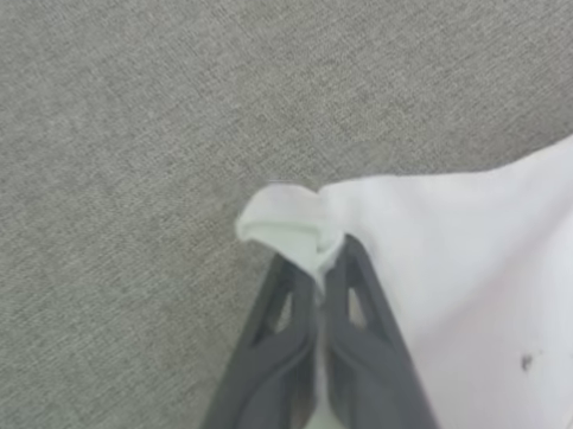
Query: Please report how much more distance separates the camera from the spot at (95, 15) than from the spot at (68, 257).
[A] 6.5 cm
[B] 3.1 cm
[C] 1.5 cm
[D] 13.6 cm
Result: [B]
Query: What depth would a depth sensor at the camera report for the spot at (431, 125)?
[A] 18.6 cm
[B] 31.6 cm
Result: [A]
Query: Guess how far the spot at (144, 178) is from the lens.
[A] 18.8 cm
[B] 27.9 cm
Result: [A]
